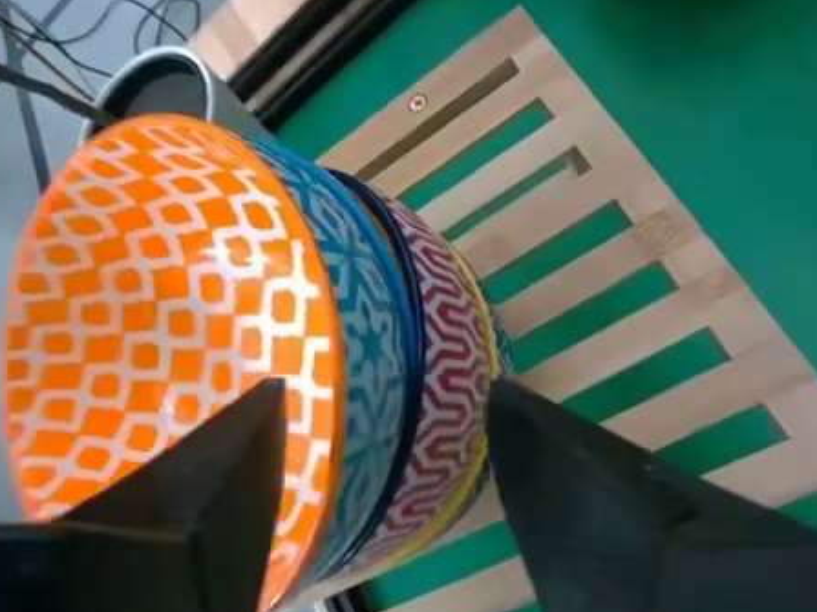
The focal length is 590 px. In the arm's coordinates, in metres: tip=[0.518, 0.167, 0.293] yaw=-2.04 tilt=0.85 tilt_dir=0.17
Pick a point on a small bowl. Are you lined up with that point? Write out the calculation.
Small bowl: at (457, 358)
Where the gripper would land if lowered vertically: (476, 421)
Error right in the image ≈ -0.002 m
Error up in the image ≈ 0.016 m
Image right, in the arm's axes = (cos(yaw), sin(yaw)) = (cos(-2.04), sin(-2.04)) = (-0.452, -0.892)
Image up, in the arm's axes = (-sin(yaw), cos(yaw)) = (0.892, -0.452)
Move = error right × image right + error up × image up = -0.002 × (-0.452, -0.892) + 0.016 × (0.892, -0.452) = (0.015, -0.005) m
Target = tip + move = (0.518, 0.167) + (0.015, -0.005) = (0.533, 0.162) m
Length of the move = √(0.015² + (-0.005)²) = 0.016 m
Lined up (within 0.02 m)? 0.016 < 0.02, so yes
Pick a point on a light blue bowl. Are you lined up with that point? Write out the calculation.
Light blue bowl: at (355, 249)
Where the gripper would land if lowered vertically: (476, 421)
Error right in the image ≈ -0.008 m
Error up in the image ≈ 0.033 m
Image right, in the arm's axes = (cos(yaw), sin(yaw)) = (cos(-2.04), sin(-2.04)) = (-0.452, -0.892)
Image up, in the arm's axes = (-sin(yaw), cos(yaw)) = (0.892, -0.452)
Move = error right × image right + error up × image up = -0.008 × (-0.452, -0.892) + 0.033 × (0.892, -0.452) = (0.033, -0.008) m
Target = tip + move = (0.518, 0.167) + (0.033, -0.008) = (0.551, 0.159) m
Length of the move = √(0.033² + (-0.008)²) = 0.034 m
Lined up (within 0.02 m)? 0.034 ≥ 0.02, so no
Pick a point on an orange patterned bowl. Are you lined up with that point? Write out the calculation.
Orange patterned bowl: at (172, 306)
Where the gripper would land if lowered vertically: (476, 421)
Error right in the image ≈ -0.089 m
Error up in the image ≈ 0.039 m
Image right, in the arm's axes = (cos(yaw), sin(yaw)) = (cos(-2.04), sin(-2.04)) = (-0.452, -0.892)
Image up, in the arm's axes = (-sin(yaw), cos(yaw)) = (0.892, -0.452)
Move = error right × image right + error up × image up = -0.089 × (-0.452, -0.892) + 0.039 × (0.892, -0.452) = (0.075, 0.062) m
Target = tip + move = (0.518, 0.167) + (0.075, 0.062) = (0.593, 0.229) m
Length of the move = √(0.075² + 0.062²) = 0.097 m
Lined up (within 0.02 m)? 0.097 ≥ 0.02, so no
